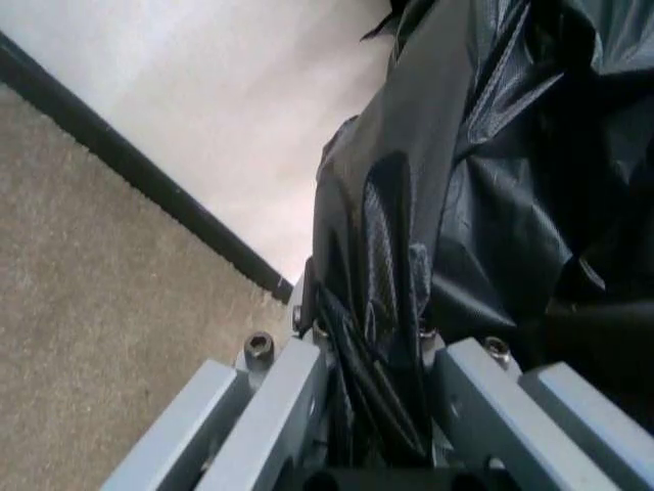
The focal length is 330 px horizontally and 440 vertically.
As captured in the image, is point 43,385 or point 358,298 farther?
point 43,385

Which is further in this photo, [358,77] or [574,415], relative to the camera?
[358,77]

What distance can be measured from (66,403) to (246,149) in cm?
29.9

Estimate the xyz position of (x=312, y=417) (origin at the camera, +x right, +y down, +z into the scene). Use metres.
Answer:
(-0.003, 0.033, 0.084)

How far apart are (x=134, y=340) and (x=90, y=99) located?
0.755 feet

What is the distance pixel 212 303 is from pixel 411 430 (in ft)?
1.705

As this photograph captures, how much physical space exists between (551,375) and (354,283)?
0.162 feet

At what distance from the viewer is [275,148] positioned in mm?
425

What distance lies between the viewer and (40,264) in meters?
0.366

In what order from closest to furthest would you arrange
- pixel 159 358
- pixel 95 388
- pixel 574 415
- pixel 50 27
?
pixel 574 415 → pixel 50 27 → pixel 95 388 → pixel 159 358

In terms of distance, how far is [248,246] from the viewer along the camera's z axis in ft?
1.901

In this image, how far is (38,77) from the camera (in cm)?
36.6

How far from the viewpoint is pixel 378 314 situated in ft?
0.283

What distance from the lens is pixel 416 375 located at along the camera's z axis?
84 millimetres

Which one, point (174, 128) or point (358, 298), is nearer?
point (358, 298)

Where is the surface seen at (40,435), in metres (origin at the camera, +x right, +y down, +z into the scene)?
(-0.295, 0.146, 0.340)

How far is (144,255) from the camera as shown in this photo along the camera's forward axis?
47.0cm

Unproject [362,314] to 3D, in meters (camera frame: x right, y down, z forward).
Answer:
(0.010, 0.013, 0.089)

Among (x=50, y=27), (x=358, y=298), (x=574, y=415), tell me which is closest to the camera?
(x=574, y=415)

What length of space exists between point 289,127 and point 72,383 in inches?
13.11

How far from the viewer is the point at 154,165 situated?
45.3 cm

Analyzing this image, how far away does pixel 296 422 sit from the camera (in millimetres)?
74

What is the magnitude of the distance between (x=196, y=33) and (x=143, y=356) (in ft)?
1.043
